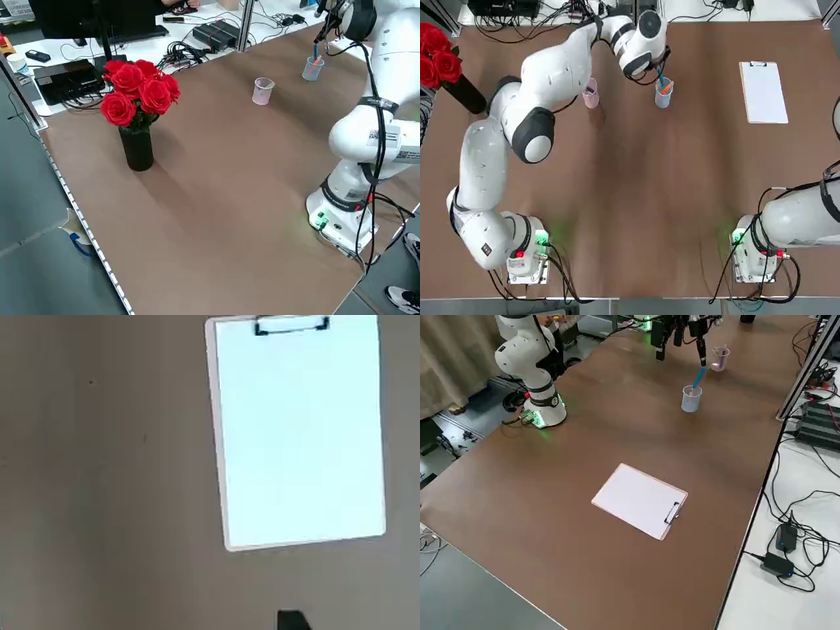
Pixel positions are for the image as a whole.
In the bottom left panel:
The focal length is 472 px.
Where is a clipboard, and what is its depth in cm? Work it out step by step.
Location: (300, 427)
Edges: (214, 433), (380, 419)
Apparent size = sqrt((380 - 214)^2 + (433 - 419)^2) = 167 px
Physical size: about 21.8 cm
Distance from the camera = focal length * physical size / apparent size = 472 * 21.8 / 167 = 61.6 cm
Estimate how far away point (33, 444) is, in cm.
61.3
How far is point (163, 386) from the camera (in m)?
0.608
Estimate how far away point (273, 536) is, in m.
0.632
